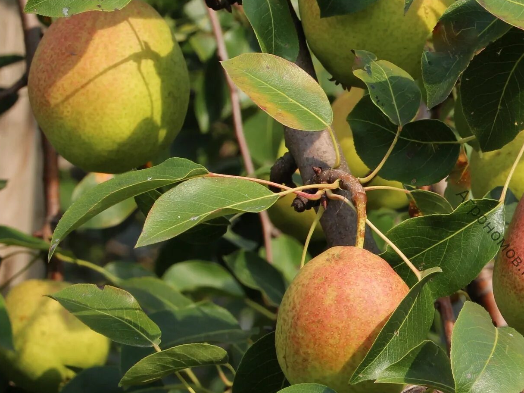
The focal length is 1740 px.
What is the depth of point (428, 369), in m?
0.75
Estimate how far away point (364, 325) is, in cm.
74.1
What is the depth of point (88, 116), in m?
0.90
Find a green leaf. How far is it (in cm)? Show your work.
Position in the image: (121, 193)
Endpoints: (51, 233), (192, 161)
Span in the image = √((192 − 51)² + (233 − 161)²) = 158 px
Actual span ≈ 6.9 cm
Distance from the camera = focal length × actual span ÷ span in the image = 1740 × 6.9 ÷ 158 = 76.0 cm
